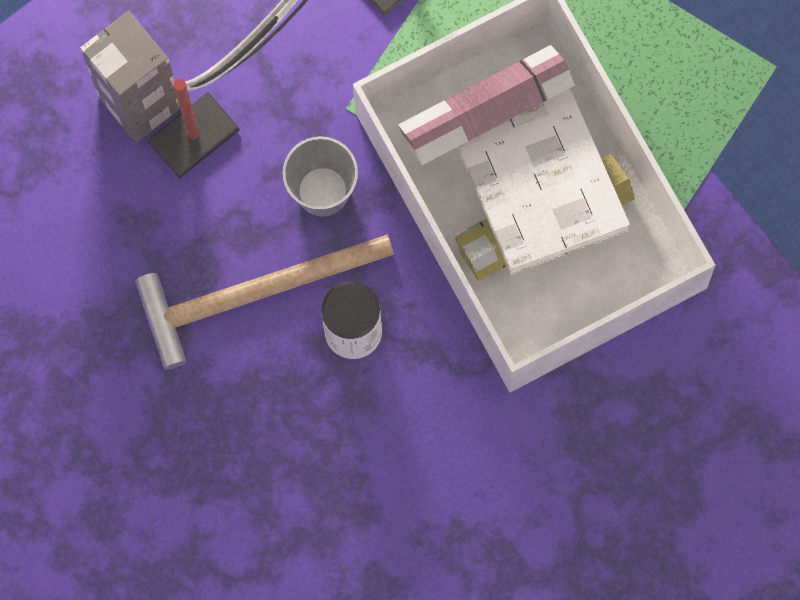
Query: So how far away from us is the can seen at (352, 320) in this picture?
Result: Approx. 11.9 feet
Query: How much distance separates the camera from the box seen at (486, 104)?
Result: Approx. 12.1 feet
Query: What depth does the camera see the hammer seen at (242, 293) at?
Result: Approx. 12.3 feet
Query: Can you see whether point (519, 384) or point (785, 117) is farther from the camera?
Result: Point (785, 117)
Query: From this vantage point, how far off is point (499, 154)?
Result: Approx. 12.2 feet
